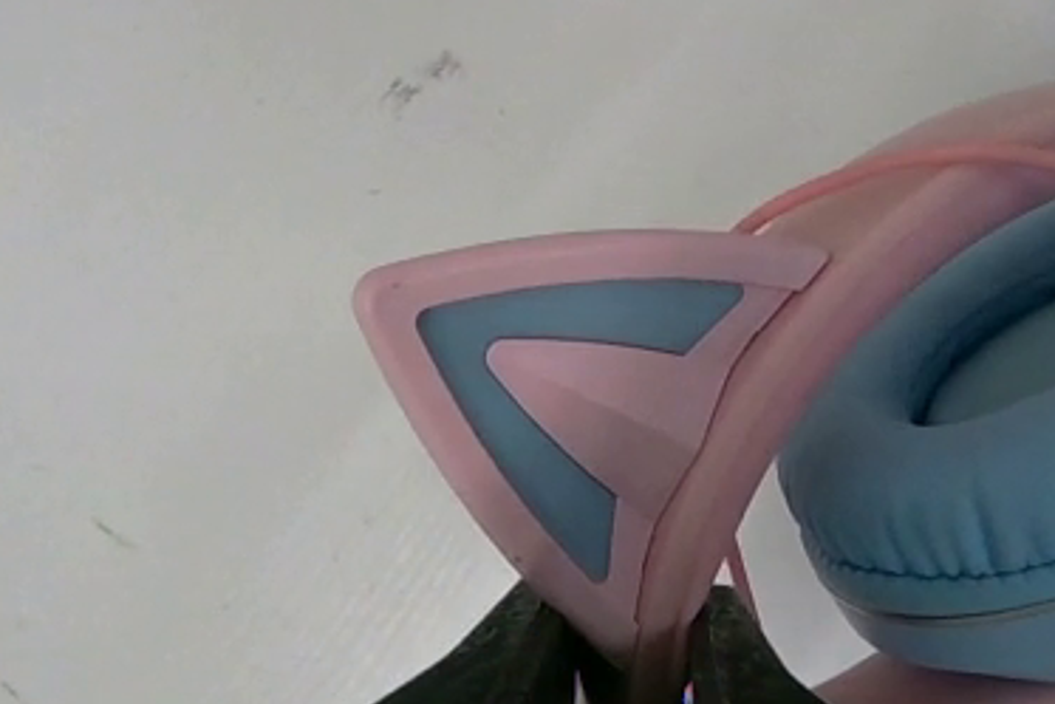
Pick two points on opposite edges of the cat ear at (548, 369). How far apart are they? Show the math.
Physical size: about 4.0 cm
Endpoints: (365, 278), (699, 445)
Size in pixels = sqrt((699 - 365)^2 + (445 - 278)^2) = 373 px
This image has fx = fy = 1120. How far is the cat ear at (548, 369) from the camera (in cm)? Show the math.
Depth = focal length * physical size / size in pixels = 1120 * 4.0 / 373 = 12.0 cm
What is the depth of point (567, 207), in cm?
33.8
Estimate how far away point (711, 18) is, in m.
0.331
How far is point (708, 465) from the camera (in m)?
0.126
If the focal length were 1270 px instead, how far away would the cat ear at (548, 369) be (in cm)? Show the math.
Depth = focal length * physical size / size in pixels = 1270 * 4.0 / 373 = 13.6 cm
